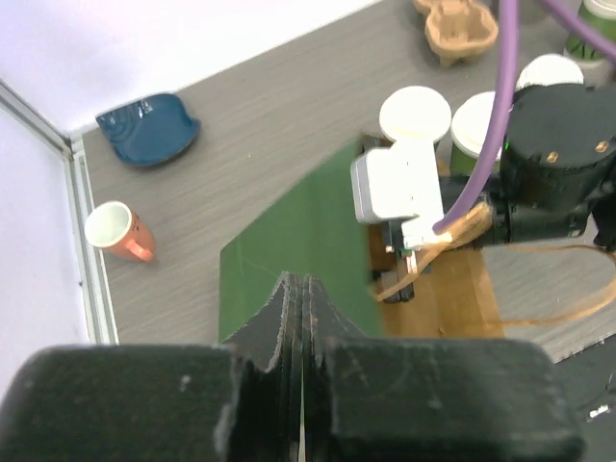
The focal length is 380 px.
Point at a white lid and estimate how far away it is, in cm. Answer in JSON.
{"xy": [416, 113], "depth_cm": 47.5}
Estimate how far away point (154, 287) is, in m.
0.564
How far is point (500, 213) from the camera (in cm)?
25.9
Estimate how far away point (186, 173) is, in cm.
64.6
